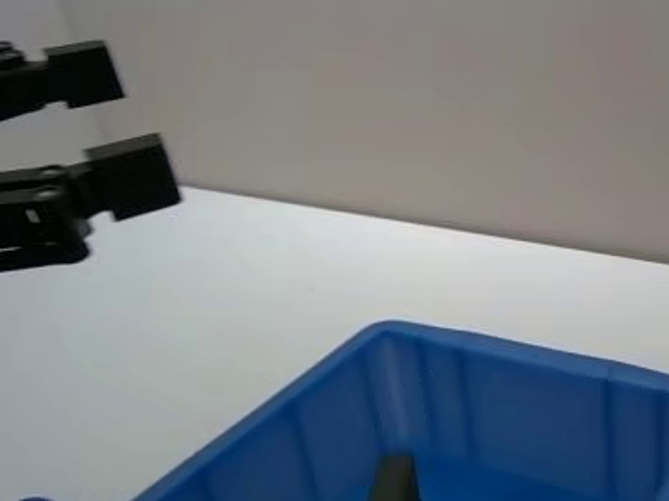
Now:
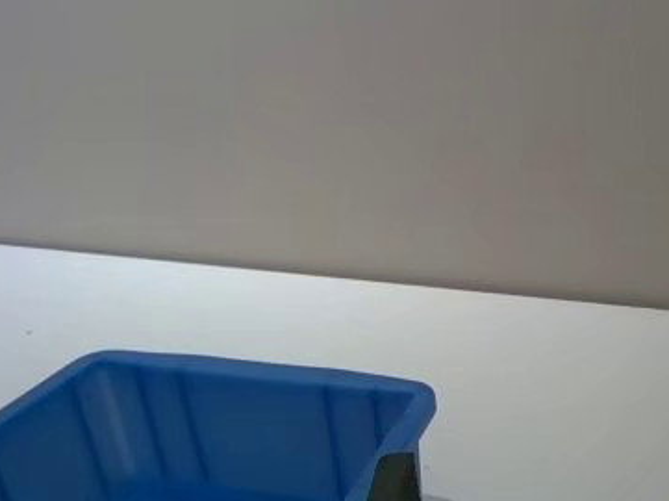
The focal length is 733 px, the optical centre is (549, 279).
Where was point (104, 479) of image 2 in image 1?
[383, 446]
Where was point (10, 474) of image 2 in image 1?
[310, 436]
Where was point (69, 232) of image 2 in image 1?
[340, 195]
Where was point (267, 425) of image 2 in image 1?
[542, 413]
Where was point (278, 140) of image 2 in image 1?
[539, 109]
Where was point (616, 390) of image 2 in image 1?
out of view
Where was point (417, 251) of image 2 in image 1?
out of view
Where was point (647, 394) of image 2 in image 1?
out of view
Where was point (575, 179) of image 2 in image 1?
out of view
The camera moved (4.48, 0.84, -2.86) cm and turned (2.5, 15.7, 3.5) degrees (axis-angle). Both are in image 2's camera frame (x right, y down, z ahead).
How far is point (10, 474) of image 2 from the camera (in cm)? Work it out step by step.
In image 1: (310, 436)
Lens distortion: too large to triangulate
Estimated depth ~ 30.2 cm
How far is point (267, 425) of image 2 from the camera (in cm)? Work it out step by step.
In image 1: (542, 413)
Lens distortion: small
With the camera's turn undone = (542, 413) rotated by (-2.5, -15.7, -3.5) degrees = (344, 459)
Disparity in x = 344 - 267 = 77 px
Pixels from centre = 344 - 549 = -205 px
Depth = (focal length * move right - pixels from centre * move ahead) / disparity = (733 * 4.48 - (-205) * (-2.86)) / 77 = (3283.84 - 586.3) / 77 = 2697.54 / 77 = 35.0 cm
